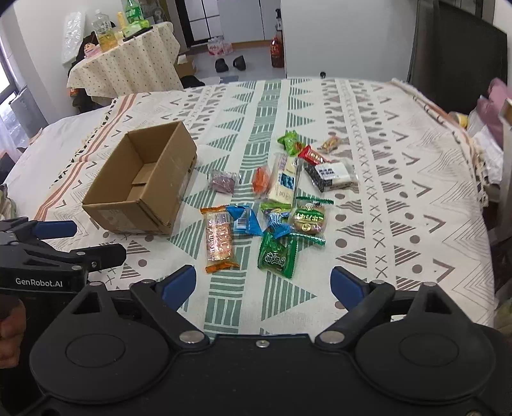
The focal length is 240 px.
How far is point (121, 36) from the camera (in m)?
0.755
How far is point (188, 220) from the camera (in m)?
0.401
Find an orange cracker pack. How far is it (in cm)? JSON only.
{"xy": [219, 238], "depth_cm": 35.1}
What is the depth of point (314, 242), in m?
0.334
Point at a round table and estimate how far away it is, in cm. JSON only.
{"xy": [128, 61], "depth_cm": 77.7}
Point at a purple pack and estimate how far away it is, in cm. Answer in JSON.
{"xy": [223, 181], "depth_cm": 41.7}
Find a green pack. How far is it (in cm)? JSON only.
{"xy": [277, 254], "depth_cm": 31.5}
